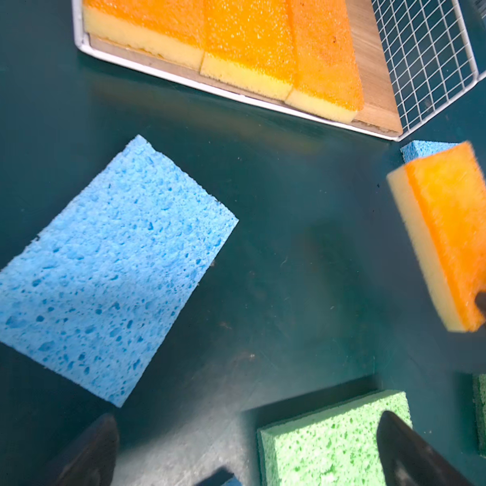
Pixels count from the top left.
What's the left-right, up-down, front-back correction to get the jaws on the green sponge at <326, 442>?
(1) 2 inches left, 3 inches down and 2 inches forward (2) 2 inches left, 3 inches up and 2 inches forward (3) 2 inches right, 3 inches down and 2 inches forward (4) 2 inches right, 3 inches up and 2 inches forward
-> 3
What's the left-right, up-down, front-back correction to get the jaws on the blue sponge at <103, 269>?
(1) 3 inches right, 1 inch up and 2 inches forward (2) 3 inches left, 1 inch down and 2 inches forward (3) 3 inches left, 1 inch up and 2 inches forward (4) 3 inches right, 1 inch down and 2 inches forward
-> 3
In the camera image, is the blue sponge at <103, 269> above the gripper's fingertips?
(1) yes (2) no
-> 1
